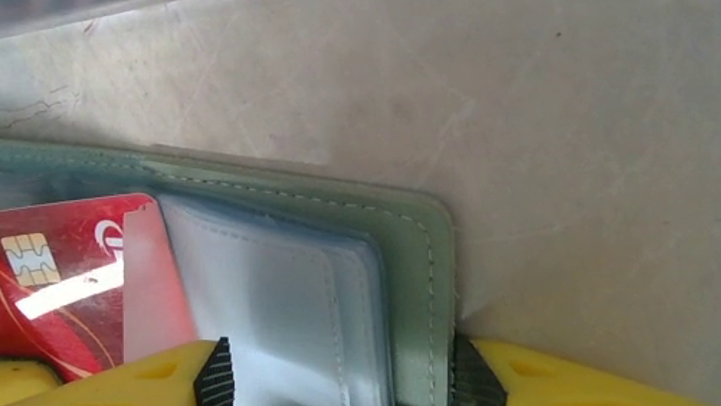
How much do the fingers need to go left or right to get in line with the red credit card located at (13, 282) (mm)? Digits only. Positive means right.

-63

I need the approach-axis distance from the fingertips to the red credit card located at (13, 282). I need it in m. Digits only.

0.018

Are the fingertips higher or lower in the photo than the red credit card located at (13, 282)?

lower

